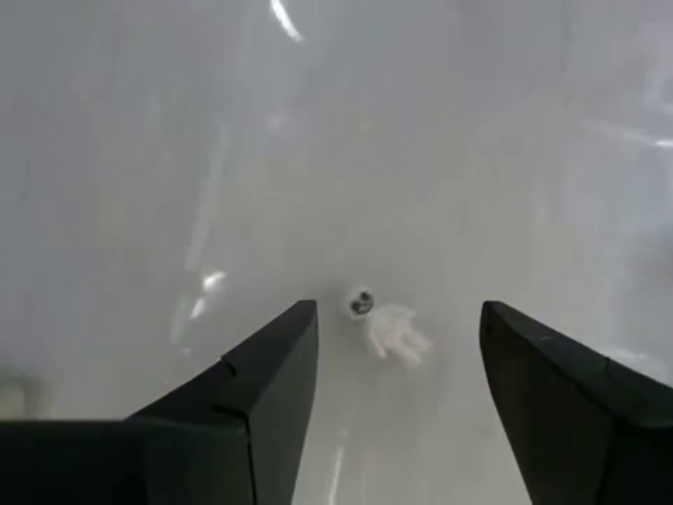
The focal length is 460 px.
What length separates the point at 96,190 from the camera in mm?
157

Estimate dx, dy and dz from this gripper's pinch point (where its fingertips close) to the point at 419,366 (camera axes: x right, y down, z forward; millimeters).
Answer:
(13, 24, 59)

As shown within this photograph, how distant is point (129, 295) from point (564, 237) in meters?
0.168

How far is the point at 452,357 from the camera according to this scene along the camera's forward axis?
170 millimetres

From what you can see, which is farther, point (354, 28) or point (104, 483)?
point (354, 28)

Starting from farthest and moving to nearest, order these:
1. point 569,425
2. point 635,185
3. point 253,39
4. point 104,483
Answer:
point 635,185, point 253,39, point 569,425, point 104,483

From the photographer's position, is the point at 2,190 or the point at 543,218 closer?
the point at 2,190

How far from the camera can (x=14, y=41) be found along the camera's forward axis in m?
0.160

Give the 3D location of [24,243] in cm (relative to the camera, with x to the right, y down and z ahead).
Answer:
(-9.9, -0.3, 15.1)

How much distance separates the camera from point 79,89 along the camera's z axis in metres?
0.161

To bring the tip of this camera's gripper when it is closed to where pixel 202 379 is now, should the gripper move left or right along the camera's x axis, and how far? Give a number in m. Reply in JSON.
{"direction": "left", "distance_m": 0.038}

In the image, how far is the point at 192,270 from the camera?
159 millimetres

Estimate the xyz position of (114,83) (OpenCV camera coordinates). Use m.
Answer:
(-0.077, -0.059, 0.163)

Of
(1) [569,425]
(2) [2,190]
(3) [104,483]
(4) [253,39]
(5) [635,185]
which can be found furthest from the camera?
(5) [635,185]

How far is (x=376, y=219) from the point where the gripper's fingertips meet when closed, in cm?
7.1

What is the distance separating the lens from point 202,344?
15.6cm

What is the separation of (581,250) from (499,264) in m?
0.039

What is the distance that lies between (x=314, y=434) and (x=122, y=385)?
65 mm

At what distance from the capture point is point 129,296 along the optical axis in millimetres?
154

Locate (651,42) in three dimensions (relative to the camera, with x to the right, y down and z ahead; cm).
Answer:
(15.4, -10.2, 21.0)

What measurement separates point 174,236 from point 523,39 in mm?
169

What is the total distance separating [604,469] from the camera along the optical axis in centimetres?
6.1

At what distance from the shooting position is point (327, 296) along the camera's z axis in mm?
165

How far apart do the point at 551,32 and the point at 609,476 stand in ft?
0.661

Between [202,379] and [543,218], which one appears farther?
[543,218]

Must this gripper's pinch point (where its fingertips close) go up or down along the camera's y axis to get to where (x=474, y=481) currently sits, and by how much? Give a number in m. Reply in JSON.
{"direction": "down", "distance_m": 0.066}

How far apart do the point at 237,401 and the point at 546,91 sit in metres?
0.193
